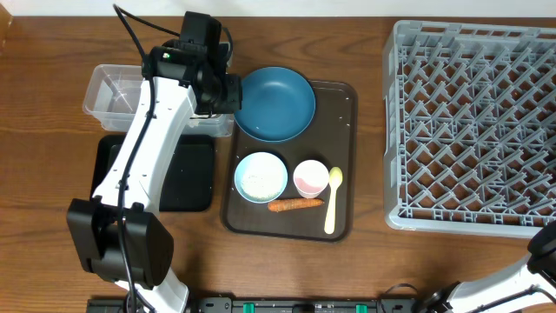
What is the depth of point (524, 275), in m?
0.532
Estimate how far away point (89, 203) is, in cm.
43.2
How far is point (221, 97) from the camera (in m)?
0.682
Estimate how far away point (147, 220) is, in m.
0.424
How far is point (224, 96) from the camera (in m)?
0.689
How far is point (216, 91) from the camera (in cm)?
65.3
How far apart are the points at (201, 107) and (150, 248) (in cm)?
33.3
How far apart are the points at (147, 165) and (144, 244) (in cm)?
9.0
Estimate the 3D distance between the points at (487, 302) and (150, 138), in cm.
54.6
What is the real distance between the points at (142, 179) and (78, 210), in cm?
7.3
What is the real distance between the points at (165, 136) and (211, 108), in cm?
23.0
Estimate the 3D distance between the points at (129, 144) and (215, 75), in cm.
23.7
